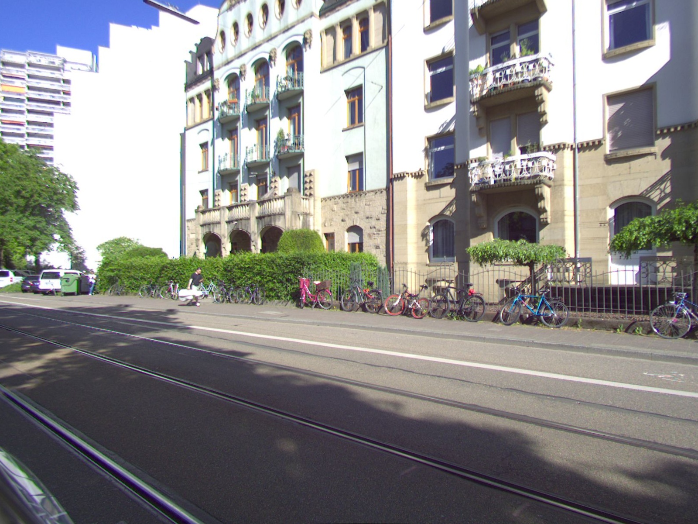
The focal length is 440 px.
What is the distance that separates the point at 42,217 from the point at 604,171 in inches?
1696

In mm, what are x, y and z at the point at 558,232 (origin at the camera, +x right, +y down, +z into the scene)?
(7625, -1058, 15535)

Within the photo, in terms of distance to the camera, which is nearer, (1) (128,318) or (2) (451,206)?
(1) (128,318)

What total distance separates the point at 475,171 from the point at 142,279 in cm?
1909

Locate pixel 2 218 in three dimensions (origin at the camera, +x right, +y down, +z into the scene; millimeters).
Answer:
(-28413, -3434, 37074)

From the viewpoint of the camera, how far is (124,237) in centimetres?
4446

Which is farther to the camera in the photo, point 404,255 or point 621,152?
point 404,255

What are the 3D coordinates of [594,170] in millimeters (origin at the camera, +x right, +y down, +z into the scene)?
(8724, -3144, 15090)

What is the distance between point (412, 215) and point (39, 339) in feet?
47.8

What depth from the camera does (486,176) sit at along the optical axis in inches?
681

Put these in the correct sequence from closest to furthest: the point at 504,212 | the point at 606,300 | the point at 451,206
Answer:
the point at 606,300 < the point at 504,212 < the point at 451,206

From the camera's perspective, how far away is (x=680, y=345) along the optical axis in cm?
780

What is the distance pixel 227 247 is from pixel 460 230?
14.9 m

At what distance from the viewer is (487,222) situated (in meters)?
17.2

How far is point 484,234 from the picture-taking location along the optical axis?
57.1ft

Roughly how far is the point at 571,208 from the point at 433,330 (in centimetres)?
864

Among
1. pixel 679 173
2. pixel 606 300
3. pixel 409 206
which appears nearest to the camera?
pixel 606 300

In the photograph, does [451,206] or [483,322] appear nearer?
[483,322]

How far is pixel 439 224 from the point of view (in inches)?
788

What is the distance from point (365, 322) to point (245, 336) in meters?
3.27

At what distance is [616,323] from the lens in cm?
930

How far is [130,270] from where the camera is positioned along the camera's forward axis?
26472mm

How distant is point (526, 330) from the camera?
9.87 m
